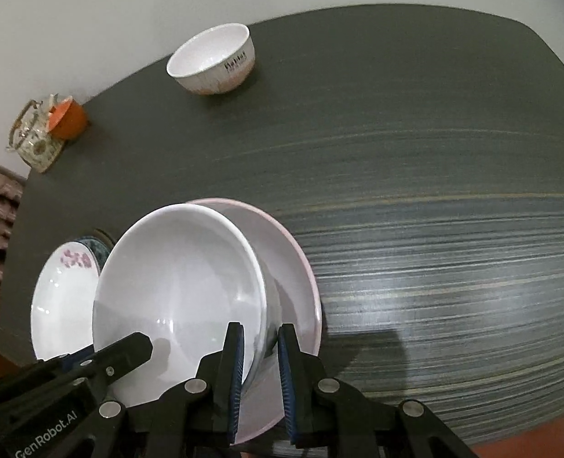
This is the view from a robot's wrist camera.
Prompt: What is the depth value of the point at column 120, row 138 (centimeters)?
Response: 36.1 centimeters.

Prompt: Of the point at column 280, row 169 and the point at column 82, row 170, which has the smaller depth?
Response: The point at column 280, row 169 is closer.

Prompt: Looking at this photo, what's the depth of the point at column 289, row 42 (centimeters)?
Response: It's 33.5 centimeters away.

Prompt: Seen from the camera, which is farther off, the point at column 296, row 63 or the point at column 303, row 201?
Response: My answer is the point at column 296, row 63.

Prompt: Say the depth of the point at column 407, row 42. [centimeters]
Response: Depth: 28.3 centimeters.

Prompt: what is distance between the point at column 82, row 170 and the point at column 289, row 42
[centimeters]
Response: Roughly 37.5 centimeters in a straight line.

